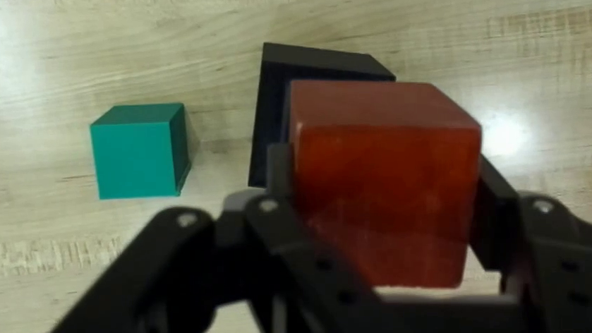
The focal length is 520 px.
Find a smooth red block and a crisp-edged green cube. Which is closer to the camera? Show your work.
Smooth red block: at (387, 183), depth ~ 14.1 cm
Crisp-edged green cube: at (135, 161), depth ~ 28.6 cm
Comparison: 14.1 < 28.6
Closer: smooth red block
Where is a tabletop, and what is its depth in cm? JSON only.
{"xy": [535, 6], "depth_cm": 30.8}
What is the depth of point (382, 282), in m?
0.150
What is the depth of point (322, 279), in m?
0.090
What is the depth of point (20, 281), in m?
0.361
